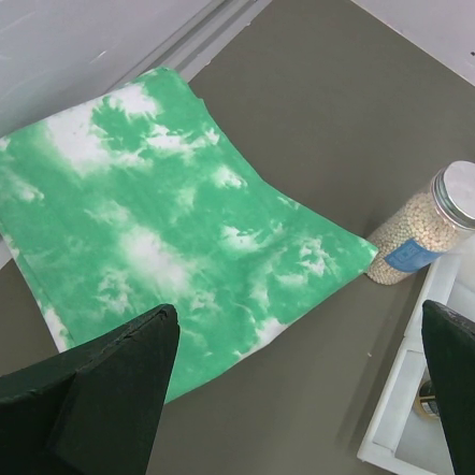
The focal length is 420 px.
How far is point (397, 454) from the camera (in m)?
0.38
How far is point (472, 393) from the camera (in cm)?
10.5
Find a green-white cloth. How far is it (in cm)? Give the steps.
Pixel: (126, 204)
Edge pixels: (110, 93), (246, 355)
Apparent size = √((246 - 110)² + (355 - 93)²) = 295 px
True size ≈ 26.1 cm
Depth = focal length × true size / apparent size = 420 × 26.1 / 295 = 37.2 cm
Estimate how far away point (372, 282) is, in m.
0.45
